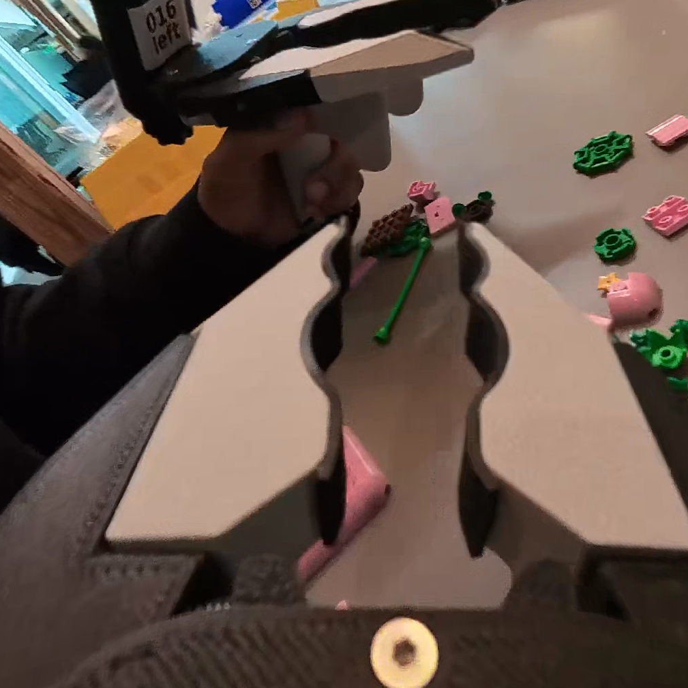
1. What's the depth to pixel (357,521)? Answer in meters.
Depth: 0.209 meters.
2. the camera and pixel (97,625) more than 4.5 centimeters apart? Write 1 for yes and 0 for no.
1
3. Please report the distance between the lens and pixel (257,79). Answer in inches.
The depth is 9.0 inches.
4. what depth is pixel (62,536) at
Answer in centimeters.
7.1 centimeters.
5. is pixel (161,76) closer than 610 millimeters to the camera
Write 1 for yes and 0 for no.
1
